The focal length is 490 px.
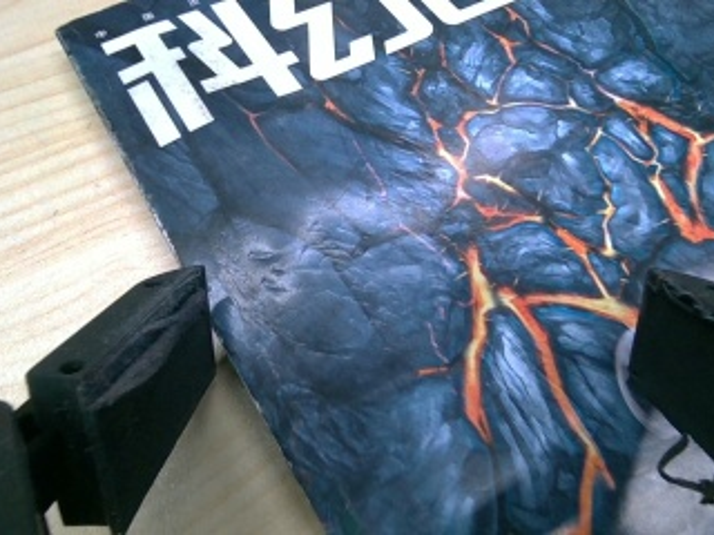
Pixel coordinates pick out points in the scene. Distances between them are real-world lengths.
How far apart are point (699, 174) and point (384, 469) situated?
0.314ft

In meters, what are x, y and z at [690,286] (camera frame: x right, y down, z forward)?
(0.053, 0.003, 0.074)

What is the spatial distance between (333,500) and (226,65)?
100 millimetres

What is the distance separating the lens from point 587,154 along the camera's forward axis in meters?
0.109

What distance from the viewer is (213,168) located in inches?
4.17

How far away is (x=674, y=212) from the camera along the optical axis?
0.102m

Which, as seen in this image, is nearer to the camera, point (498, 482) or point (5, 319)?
point (498, 482)

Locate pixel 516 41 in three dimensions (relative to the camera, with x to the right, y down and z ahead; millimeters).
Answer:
(43, -61, 129)

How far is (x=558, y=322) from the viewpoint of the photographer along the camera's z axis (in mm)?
92

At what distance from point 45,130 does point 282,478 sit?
108 millimetres

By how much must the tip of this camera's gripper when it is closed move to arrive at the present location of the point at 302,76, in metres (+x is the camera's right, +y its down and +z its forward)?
(-0.028, -0.054, 0.006)

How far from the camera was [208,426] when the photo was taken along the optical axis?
100mm

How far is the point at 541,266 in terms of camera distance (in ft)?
0.318

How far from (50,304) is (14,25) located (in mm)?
97

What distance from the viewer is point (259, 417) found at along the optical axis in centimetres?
10.1

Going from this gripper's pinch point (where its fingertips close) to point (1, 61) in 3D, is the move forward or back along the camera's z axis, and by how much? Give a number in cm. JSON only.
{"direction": "forward", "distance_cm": 2.9}

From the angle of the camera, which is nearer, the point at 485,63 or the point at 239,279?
the point at 239,279

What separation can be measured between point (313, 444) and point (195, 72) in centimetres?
9.1

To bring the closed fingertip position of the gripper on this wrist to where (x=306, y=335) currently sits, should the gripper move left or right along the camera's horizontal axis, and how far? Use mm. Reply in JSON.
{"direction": "left", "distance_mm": 24}

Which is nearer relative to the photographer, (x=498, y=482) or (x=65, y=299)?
(x=498, y=482)

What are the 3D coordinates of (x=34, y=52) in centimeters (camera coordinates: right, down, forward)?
(-9.3, -6.2, 14.4)

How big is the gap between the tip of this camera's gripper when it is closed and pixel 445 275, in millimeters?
18

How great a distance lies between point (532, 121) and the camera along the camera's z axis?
0.114 meters

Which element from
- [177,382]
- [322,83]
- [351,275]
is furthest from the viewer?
[322,83]

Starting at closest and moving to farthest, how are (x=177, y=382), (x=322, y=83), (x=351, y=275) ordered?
(x=177, y=382)
(x=351, y=275)
(x=322, y=83)

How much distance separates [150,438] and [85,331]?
0.68 inches

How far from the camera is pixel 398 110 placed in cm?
11.5
